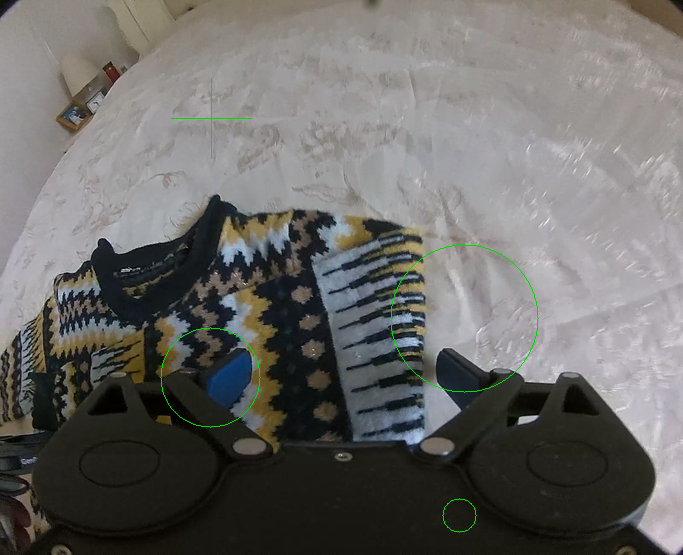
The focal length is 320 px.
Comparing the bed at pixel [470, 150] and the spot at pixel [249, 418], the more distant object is the bed at pixel [470, 150].
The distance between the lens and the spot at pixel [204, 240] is 21.0cm.
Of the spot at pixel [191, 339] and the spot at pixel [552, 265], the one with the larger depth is the spot at pixel [191, 339].
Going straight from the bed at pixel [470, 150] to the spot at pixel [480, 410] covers 18.2cm.
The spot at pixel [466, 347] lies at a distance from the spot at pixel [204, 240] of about 18.4cm.
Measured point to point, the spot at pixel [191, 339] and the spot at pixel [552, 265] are 21.5cm apart.
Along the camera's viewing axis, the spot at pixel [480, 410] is 6.9cm out.
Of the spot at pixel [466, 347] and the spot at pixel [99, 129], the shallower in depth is the spot at pixel [466, 347].
